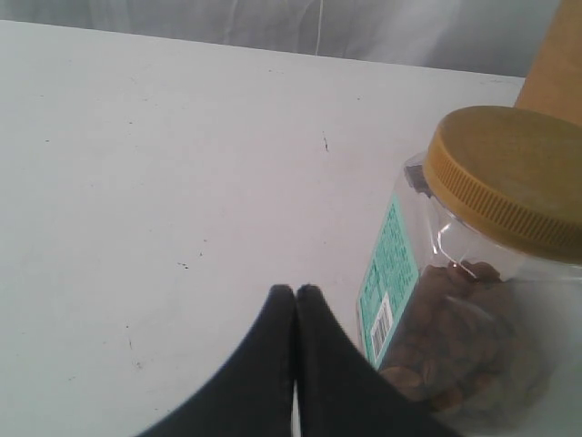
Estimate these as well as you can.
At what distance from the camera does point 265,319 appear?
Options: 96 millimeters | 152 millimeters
96 millimeters
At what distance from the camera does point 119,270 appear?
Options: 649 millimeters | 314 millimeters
314 millimeters
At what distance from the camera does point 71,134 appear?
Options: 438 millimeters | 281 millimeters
438 millimeters
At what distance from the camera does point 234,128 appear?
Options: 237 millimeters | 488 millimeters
488 millimeters
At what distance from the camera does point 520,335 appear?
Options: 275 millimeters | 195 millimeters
195 millimeters
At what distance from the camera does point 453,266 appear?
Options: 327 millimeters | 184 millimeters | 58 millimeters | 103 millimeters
184 millimeters
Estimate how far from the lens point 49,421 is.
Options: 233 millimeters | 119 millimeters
233 millimeters
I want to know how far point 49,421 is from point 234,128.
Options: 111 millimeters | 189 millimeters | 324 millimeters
324 millimeters
